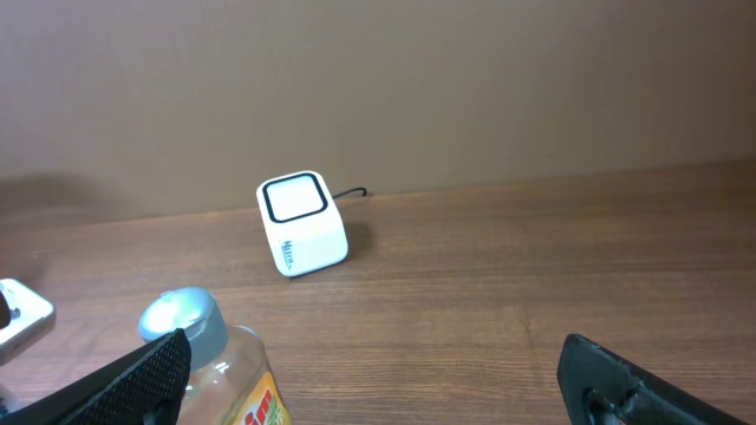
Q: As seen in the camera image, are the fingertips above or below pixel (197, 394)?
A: Above.
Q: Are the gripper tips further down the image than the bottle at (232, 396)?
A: No.
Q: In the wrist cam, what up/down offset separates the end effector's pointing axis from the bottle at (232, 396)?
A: Down: 2.9 inches.
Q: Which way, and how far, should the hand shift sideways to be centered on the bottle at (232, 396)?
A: Left: 2.5 inches.
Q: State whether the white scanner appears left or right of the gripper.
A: Left.
